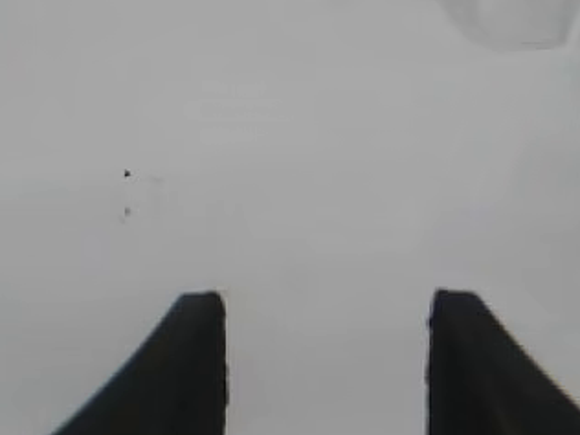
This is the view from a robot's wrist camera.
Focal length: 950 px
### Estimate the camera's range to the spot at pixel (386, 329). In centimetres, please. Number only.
37.7

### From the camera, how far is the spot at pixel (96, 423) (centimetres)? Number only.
9.0

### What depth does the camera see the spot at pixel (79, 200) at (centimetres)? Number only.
42.0

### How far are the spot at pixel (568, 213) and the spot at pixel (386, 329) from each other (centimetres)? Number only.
9.0

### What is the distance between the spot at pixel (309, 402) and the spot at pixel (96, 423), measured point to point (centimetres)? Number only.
28.3

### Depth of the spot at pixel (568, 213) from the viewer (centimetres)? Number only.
39.0

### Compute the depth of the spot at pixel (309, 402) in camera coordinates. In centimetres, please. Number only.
36.7

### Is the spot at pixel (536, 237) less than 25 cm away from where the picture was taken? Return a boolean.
False

